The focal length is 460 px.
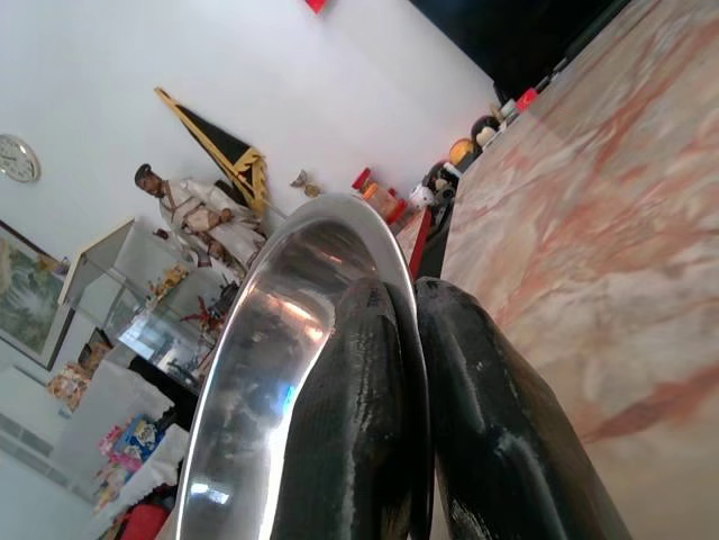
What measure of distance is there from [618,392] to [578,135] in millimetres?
379

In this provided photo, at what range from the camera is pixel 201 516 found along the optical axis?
0.194 metres

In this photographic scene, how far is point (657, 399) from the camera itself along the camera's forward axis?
0.692 feet

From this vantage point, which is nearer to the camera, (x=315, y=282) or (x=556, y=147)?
(x=315, y=282)

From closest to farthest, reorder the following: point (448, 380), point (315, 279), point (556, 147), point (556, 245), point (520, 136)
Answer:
point (448, 380) < point (315, 279) < point (556, 245) < point (556, 147) < point (520, 136)

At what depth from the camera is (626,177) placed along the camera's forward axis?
36.9 centimetres

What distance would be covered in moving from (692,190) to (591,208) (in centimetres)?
9.8

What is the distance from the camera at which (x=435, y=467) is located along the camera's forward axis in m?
0.071

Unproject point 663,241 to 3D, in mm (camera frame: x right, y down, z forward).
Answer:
(190, -15, 278)

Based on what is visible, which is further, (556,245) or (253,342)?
(556,245)

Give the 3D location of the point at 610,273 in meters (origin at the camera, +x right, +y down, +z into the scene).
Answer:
(0.170, 0.005, 0.302)

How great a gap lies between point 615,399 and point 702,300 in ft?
0.217

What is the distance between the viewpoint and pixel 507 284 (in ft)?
1.389

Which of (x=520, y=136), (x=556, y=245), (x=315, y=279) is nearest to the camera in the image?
(x=315, y=279)

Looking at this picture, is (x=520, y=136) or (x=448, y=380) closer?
(x=448, y=380)

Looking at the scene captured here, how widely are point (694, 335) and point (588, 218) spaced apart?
0.582ft

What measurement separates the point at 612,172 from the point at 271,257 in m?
0.338

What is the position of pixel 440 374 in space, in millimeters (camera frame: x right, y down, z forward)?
(13, 17, 70)

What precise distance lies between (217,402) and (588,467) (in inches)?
7.34

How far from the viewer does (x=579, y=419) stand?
24.2cm

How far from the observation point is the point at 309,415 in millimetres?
64

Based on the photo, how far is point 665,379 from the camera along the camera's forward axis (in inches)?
8.45

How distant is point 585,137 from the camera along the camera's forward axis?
0.498 m
